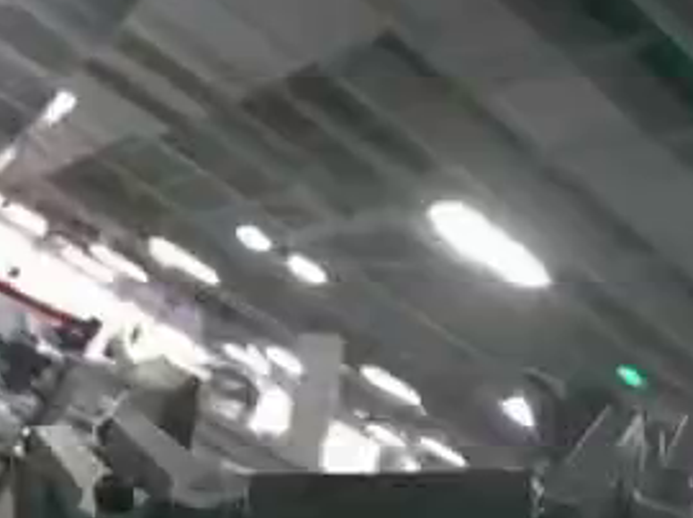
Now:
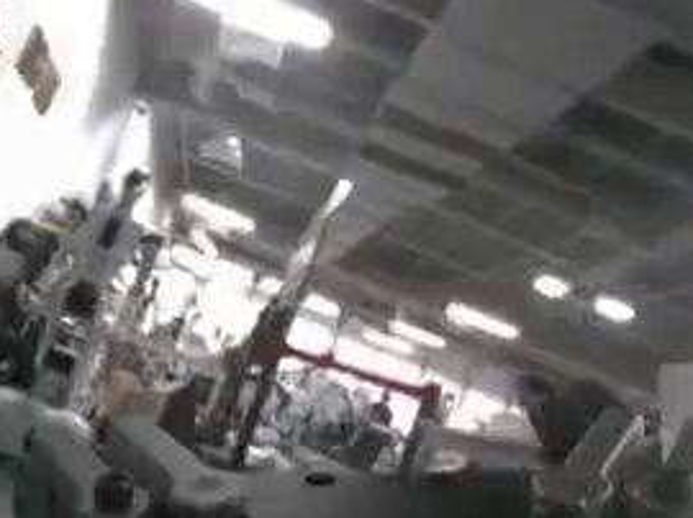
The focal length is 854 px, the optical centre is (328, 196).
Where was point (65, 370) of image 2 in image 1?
out of view
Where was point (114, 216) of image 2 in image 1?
out of view
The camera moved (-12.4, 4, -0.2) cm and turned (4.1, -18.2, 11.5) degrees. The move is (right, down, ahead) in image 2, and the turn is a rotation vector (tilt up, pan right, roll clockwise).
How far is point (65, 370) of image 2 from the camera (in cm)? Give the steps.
In image 1: out of view, so can't triangulate
Depth: about 507.2 cm
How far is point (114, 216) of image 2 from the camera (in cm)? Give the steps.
In image 1: out of view, so can't triangulate
Depth: about 470.3 cm
